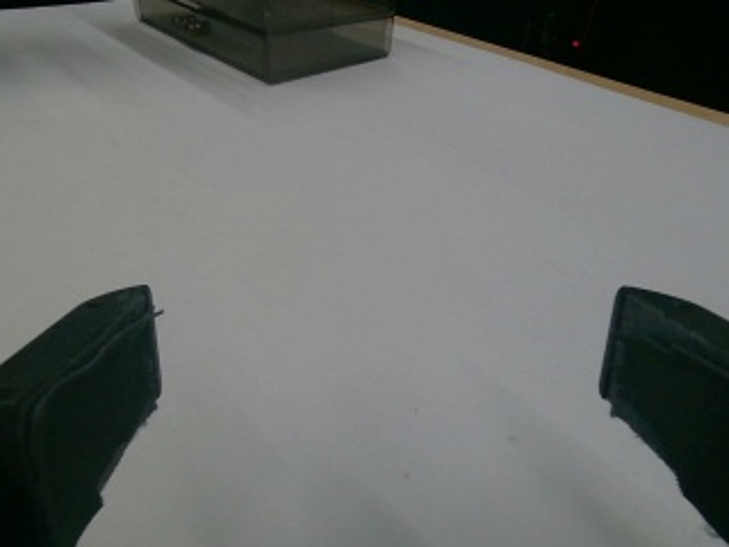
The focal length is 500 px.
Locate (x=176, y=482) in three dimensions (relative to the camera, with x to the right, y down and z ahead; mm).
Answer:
(-51, 57, 132)

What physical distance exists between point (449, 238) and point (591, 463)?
115 mm

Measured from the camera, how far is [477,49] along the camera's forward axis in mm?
487

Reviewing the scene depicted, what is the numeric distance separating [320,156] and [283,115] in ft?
0.214

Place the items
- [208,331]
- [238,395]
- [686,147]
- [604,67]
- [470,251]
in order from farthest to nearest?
[604,67] → [686,147] → [470,251] → [208,331] → [238,395]

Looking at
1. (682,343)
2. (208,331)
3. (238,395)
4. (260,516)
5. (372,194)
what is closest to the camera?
(682,343)

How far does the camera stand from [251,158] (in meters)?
0.281

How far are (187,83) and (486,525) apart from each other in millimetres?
357

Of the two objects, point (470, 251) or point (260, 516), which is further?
point (470, 251)

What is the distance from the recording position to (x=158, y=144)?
287 millimetres

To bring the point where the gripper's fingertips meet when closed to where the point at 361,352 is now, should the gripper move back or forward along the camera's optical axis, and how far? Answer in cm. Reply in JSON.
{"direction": "forward", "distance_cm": 6.2}

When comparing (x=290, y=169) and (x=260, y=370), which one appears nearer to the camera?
(x=260, y=370)

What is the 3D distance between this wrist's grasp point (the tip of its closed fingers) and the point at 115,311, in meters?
0.056

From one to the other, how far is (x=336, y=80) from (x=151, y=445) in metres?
0.323

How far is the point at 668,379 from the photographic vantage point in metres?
0.080

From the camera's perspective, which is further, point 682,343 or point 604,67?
point 604,67

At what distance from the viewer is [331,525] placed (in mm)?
127

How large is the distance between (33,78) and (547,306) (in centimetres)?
39.6

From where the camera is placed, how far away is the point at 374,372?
0.168 m

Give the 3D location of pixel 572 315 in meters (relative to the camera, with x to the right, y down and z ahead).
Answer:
(0.081, 0.016, 0.198)

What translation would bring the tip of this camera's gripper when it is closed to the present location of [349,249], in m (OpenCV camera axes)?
(-0.009, -0.017, 0.108)

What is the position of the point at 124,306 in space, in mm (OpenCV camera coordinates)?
(-38, 5, 75)

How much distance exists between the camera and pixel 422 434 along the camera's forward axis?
0.494 feet

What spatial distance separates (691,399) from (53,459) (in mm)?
88

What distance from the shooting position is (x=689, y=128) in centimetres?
35.8

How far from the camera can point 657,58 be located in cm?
161.7

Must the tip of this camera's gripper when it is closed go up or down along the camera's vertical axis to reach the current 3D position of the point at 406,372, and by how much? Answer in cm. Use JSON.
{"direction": "down", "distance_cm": 2.7}
